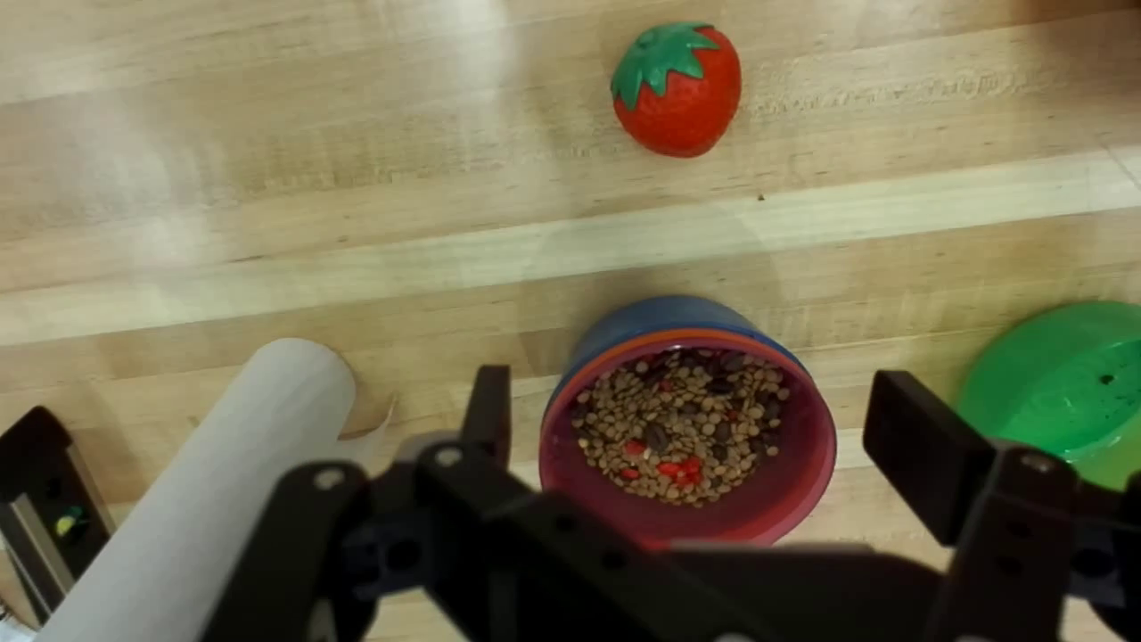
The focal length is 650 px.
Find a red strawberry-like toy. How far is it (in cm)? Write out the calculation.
Position in the image: (682, 94)
Edge pixels: (611, 89), (741, 89)
Apparent span = 741 − 611 = 130 px
True span ≈ 4.3 cm
Distance from the camera = focal length × true span / apparent span = 650 × 4.3 / 130 = 21.5 cm
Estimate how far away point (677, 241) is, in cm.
28.4
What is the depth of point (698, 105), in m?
0.212
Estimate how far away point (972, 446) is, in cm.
12.4
